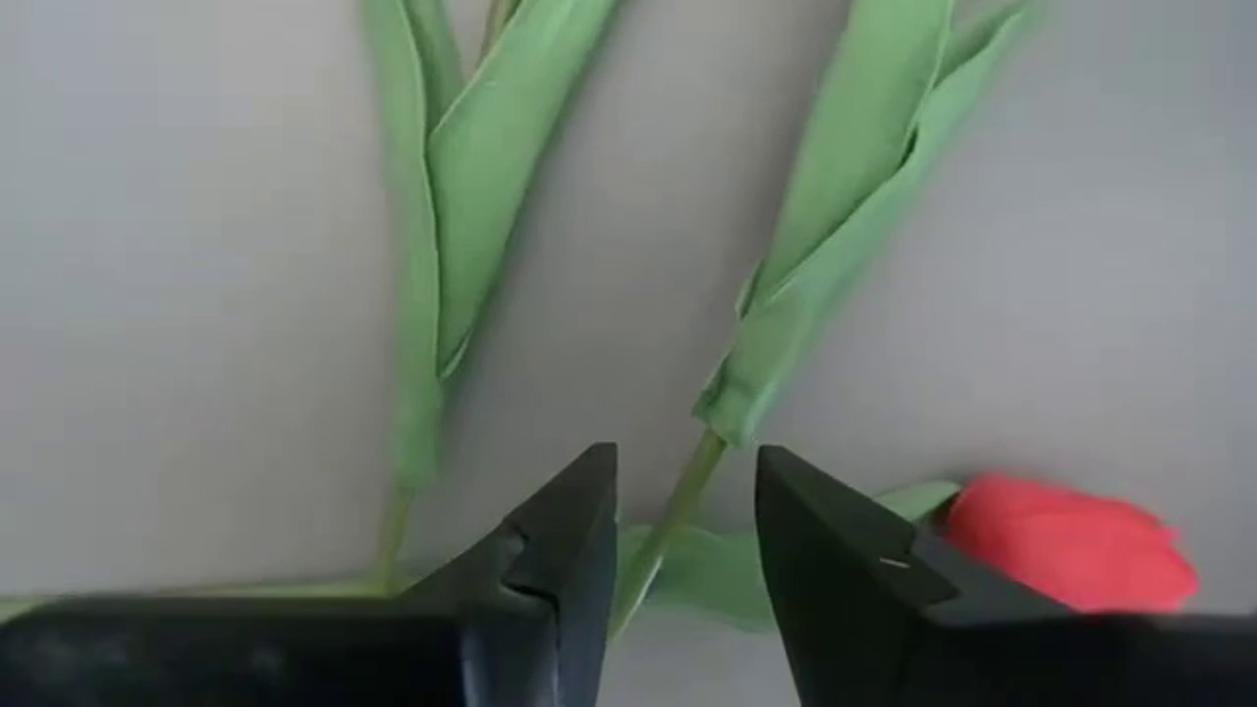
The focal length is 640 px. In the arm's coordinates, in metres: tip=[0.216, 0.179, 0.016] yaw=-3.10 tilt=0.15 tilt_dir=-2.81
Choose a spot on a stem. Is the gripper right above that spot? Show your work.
Stem: at (688, 491)
Where the gripper would land: (673, 424)
Gap right in the image ≈ 0.001 m
Gap up in the image ≈ -0.009 m
Image right, in the arm's axes = (cos(yaw), sin(yaw)) = (cos(-3.10), sin(-3.10)) = (-0.999, -0.042)
Image up, in the arm's axes = (-sin(yaw), cos(yaw)) = (0.042, -0.999)
Move = gap right × image right + gap up × image up = 0.001 × (-0.999, -0.042) + (-0.009) × (0.042, -0.999) = (-0.001, 0.009) m
Target = tip + move = (0.216, 0.179) + (-0.001, 0.009) = (0.215, 0.188) m
Distance to move = √((-0.001)² + 0.009²) = 0.009 m
Lined up (within 0.02 m)? 0.009 < 0.02, so yes
